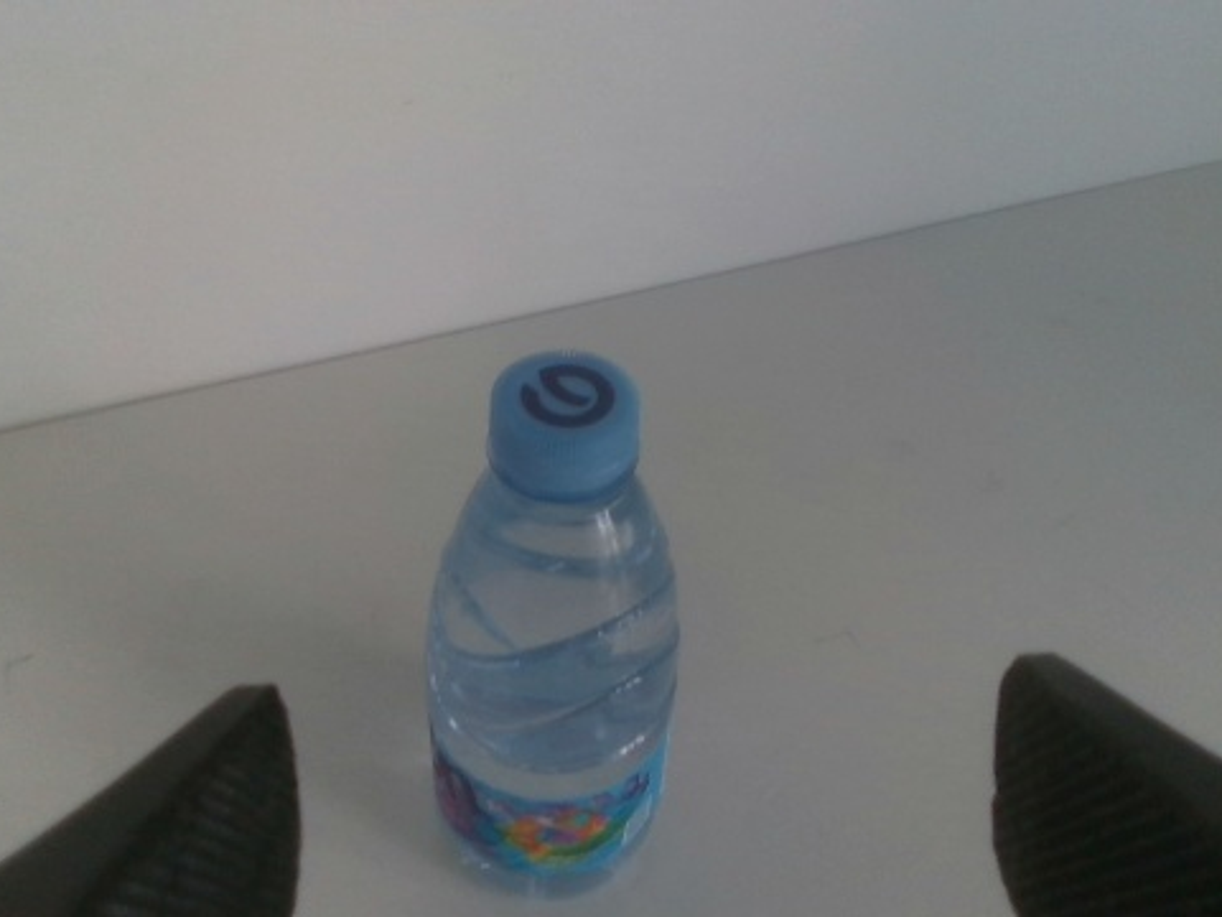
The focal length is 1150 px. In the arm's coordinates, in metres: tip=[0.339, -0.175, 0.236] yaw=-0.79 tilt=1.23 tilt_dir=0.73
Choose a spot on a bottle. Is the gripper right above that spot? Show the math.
Bottle: at (561, 635)
Spot straight below the gripper: below the image
Error right in the image ~ -0.005 m
Error up in the image ~ 0.102 m
Image right, in the arm's axes = (cos(yaw), sin(yaw)) = (cos(-0.79), sin(-0.79)) = (0.704, -0.710)
Image up, in the arm's axes = (-sin(yaw), cos(yaw)) = (0.710, 0.704)
Move = error right * image right + error up * image up = -0.005 * (0.704, -0.710) + 0.102 * (0.710, 0.704) = (0.069, 0.075) m
Target = tip + move = (0.339, -0.175) + (0.069, 0.075) = (0.408, -0.100) m
Distance to move = sqrt(0.069**2 + 0.075**2) = 0.102 m
Lined up (within 0.02 m)? 0.102 >= 0.02, so no
